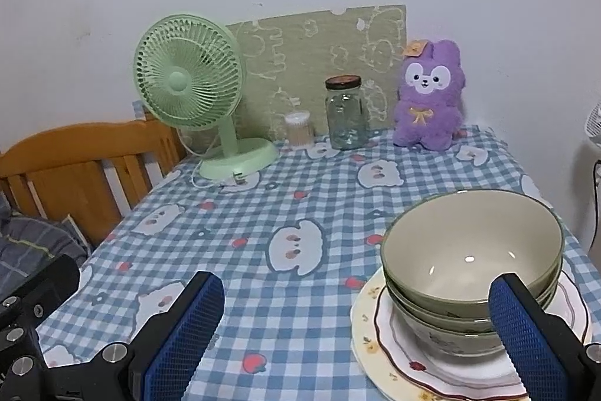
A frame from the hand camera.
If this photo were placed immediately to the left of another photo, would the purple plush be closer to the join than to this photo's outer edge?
yes
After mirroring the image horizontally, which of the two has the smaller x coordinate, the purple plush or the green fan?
the purple plush
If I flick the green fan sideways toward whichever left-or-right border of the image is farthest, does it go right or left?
right
